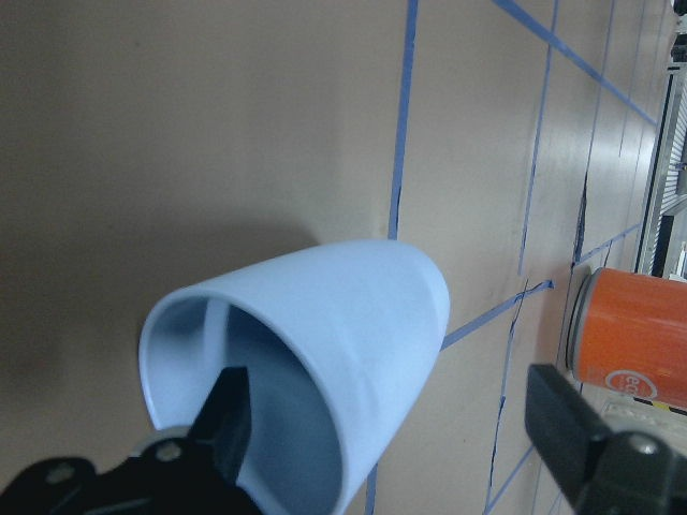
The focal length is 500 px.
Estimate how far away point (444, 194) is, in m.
0.323
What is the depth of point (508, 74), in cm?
37.3
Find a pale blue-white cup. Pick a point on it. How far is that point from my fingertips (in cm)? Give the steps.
Where the fingertips would meet: at (388, 377), depth ~ 15.9 cm
Pale blue-white cup: at (335, 326), depth ~ 14.0 cm
Ahead = object depth - fingertip depth = 14.0 - 15.9 = -1.9 cm
Right of the fingertips ~ -1.6 cm
Down from the fingertips ~ -1.9 cm
Distance = sqrt(ahead**2 + right**2 + down**2) = sqrt((-1.9)**2 + (-1.6)**2 + (-1.9)**2) = 3.1 cm
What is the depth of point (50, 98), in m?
0.130
